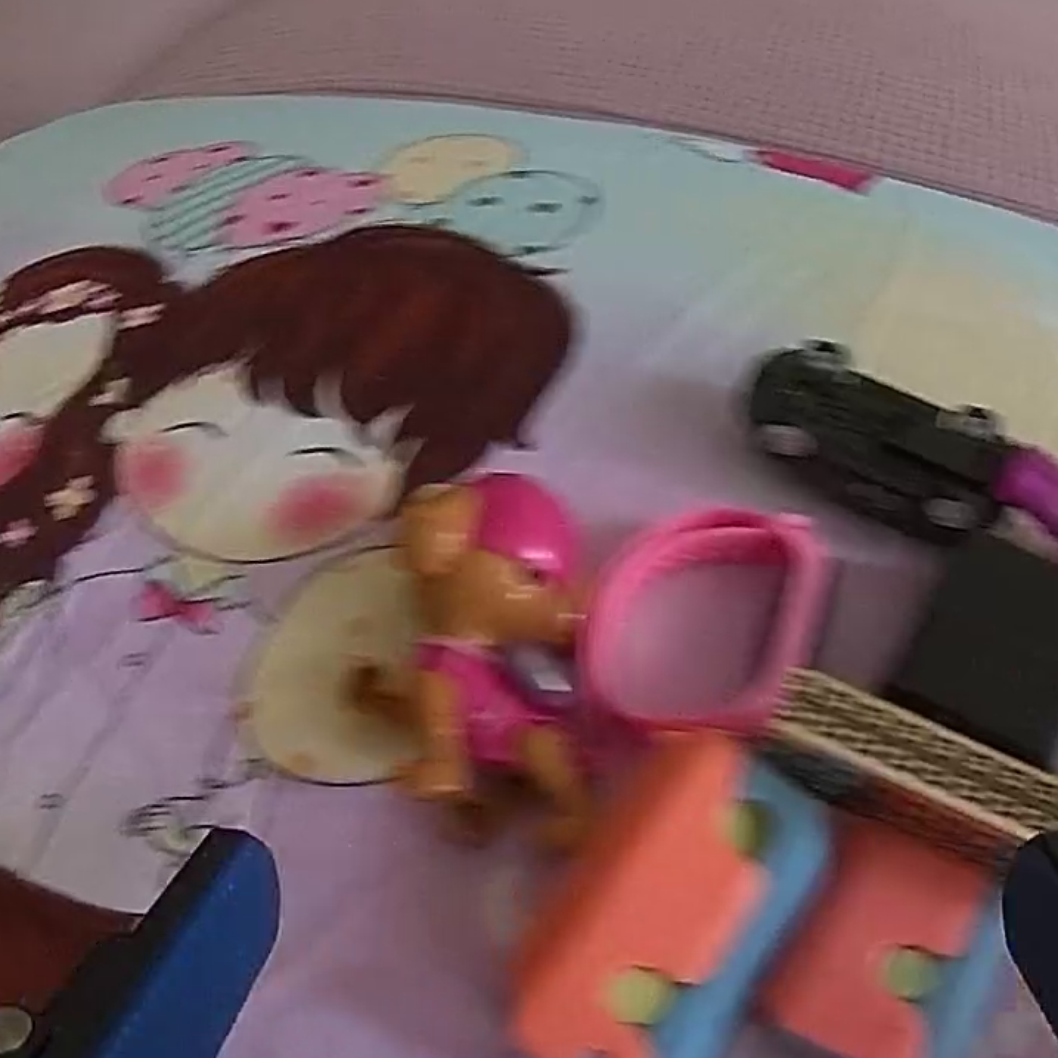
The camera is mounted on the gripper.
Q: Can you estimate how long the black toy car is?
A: about 0.066 meters
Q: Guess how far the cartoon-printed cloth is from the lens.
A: about 0.214 meters
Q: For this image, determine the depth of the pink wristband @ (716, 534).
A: about 0.209 meters
